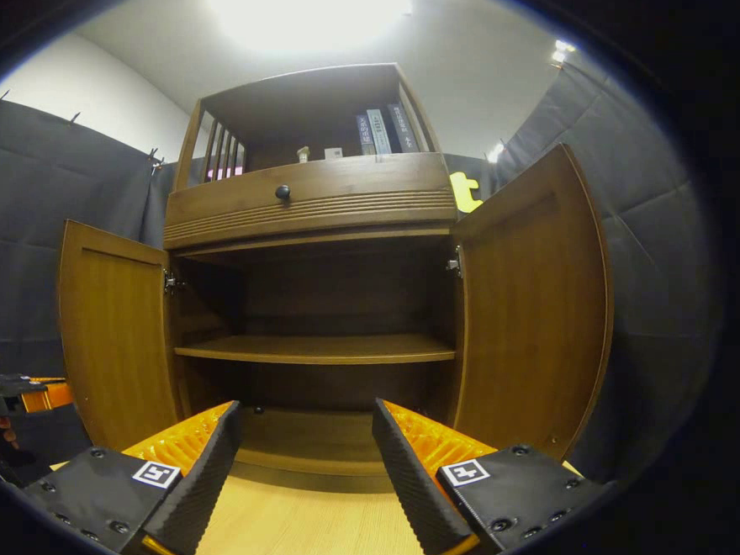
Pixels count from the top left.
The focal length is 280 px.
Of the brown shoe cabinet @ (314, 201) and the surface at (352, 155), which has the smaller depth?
the brown shoe cabinet @ (314, 201)
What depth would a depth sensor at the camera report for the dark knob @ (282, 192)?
about 410 millimetres
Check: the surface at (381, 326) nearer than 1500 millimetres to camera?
yes
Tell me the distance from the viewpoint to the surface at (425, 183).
about 425 millimetres
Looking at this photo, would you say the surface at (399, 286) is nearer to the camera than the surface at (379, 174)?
no
